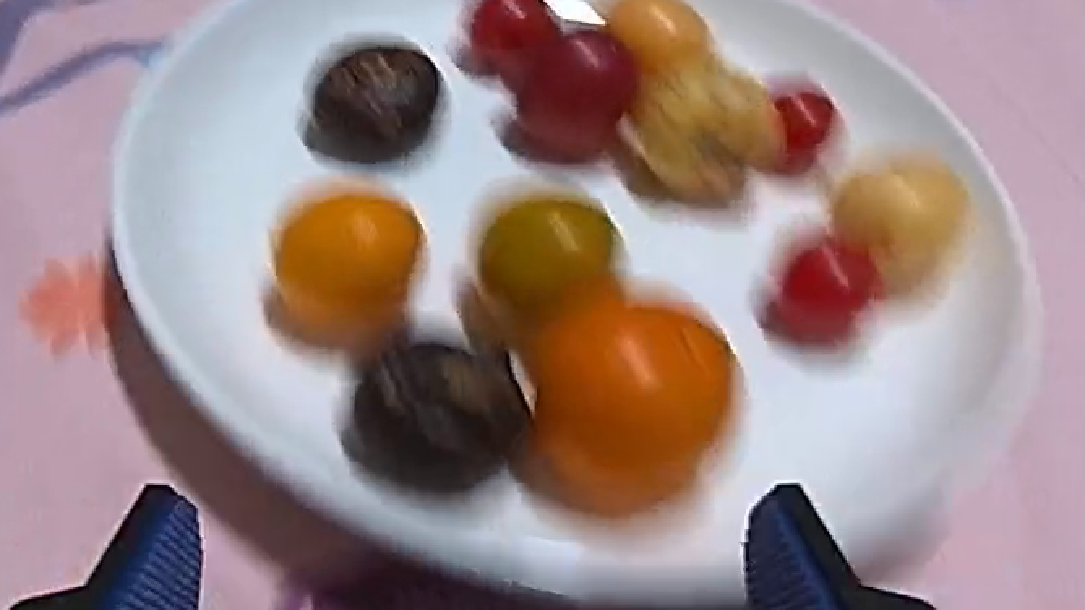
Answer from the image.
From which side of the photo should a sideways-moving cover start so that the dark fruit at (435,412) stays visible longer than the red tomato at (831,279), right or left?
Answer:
right
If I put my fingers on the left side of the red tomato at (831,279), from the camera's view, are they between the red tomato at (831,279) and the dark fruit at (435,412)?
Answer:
yes
